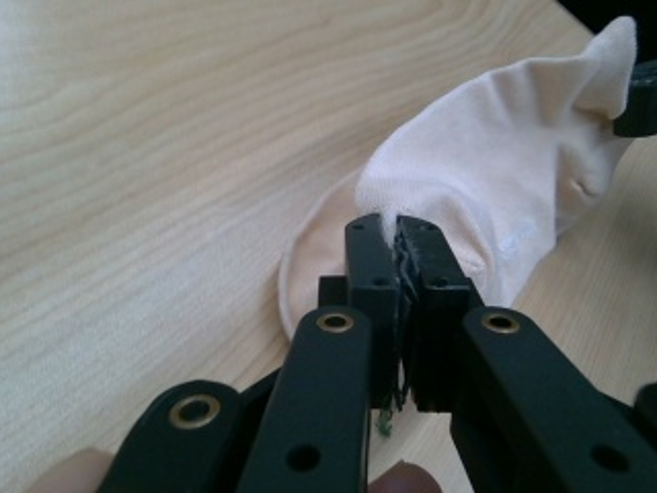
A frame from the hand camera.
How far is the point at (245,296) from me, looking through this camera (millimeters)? Close to 149 mm.
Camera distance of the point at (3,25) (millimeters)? About 166 mm.
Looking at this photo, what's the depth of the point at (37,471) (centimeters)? The camera is 10.5 cm from the point at (37,471).
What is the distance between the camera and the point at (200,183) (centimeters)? 16.5 cm.
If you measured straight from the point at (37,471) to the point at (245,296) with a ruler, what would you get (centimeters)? About 6.9 cm apart.
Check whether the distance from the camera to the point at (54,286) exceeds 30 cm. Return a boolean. false
